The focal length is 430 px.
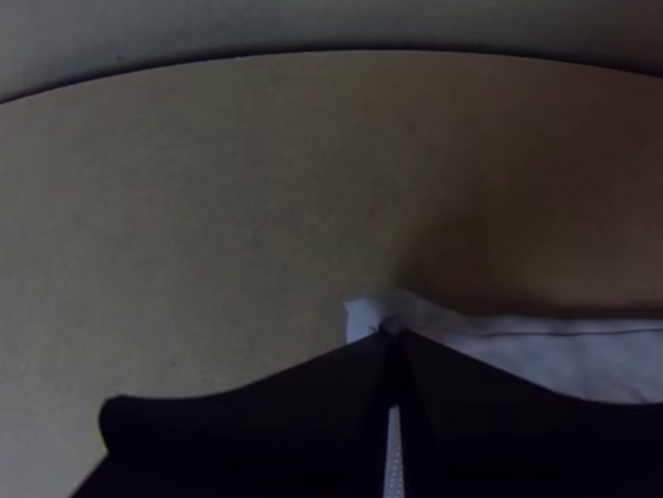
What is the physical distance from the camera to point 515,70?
0.158 metres

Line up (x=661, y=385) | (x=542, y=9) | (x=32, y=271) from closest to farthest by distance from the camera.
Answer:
(x=661, y=385) < (x=542, y=9) < (x=32, y=271)

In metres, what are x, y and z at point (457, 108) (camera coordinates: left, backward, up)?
(-0.050, -0.158, 0.056)

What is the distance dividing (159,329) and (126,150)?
8.4 centimetres

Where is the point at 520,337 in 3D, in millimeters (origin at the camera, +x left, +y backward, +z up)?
(-65, -135, -32)

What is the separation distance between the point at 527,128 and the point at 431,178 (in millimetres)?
46

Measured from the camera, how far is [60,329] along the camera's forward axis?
0.165m

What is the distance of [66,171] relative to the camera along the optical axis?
0.183 m

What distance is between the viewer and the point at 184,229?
16.4 centimetres

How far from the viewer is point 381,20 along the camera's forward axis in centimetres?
17.2

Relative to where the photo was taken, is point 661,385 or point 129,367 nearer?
point 661,385

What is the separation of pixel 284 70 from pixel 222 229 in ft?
0.244

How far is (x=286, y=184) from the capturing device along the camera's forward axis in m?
0.161

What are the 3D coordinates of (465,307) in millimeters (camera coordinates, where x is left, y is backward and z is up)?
(-46, -141, -21)

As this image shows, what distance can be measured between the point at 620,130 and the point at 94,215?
0.776 feet

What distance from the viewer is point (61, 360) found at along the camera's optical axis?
161 mm

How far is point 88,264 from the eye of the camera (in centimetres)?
16.9

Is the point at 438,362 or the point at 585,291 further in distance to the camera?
the point at 585,291

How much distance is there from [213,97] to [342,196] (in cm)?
7.7

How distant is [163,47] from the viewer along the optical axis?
7.74 inches

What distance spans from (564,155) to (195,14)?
0.585ft

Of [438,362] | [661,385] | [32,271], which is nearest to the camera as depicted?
[438,362]

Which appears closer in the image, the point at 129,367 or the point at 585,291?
the point at 585,291
